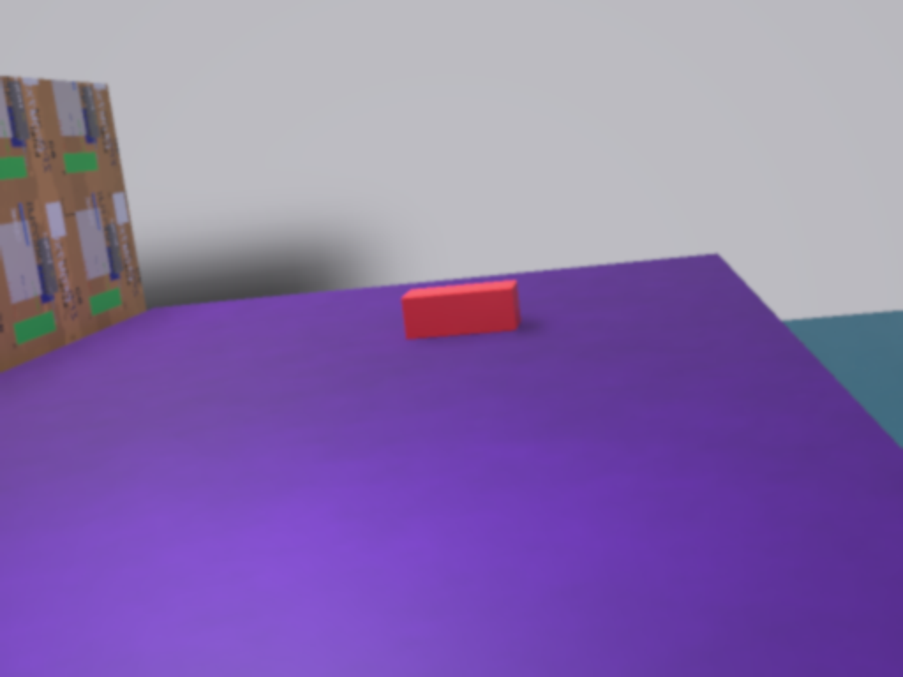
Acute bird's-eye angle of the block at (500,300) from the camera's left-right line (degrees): 9
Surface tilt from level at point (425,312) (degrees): 90
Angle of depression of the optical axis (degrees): 11
